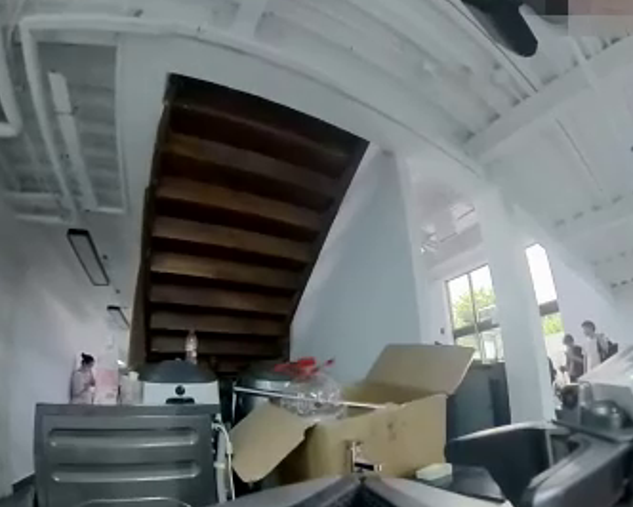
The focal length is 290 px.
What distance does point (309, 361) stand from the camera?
3.305 feet

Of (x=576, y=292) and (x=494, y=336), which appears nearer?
(x=494, y=336)

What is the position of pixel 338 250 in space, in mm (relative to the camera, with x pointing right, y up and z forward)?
(168, 26, 2270)

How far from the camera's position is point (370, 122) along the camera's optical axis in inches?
67.06

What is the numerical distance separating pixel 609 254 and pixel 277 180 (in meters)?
4.627

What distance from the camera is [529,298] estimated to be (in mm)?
1639

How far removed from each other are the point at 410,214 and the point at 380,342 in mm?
785

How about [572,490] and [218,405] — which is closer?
[572,490]

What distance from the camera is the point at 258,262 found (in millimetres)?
2360

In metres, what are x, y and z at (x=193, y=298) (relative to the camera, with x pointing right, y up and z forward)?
(-0.985, -0.321, 2.237)

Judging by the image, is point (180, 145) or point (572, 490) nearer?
point (572, 490)

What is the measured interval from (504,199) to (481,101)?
75.2cm

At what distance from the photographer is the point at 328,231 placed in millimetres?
2284

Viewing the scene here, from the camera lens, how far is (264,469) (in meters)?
0.602

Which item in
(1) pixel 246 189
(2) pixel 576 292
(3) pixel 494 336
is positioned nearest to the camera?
(1) pixel 246 189

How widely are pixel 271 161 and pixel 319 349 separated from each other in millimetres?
1452

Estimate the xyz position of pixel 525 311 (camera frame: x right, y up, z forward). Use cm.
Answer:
(137.6, -31.5, 158.9)

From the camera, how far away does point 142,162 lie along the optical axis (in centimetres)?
189.3

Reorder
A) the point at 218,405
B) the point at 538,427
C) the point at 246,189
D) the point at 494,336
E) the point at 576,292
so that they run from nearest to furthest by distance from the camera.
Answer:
the point at 538,427 < the point at 218,405 < the point at 246,189 < the point at 494,336 < the point at 576,292

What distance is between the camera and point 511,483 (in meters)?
0.164

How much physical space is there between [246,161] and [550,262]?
6062 millimetres

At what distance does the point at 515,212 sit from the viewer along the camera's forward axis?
6.722 ft

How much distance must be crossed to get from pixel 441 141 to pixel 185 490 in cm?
220.7
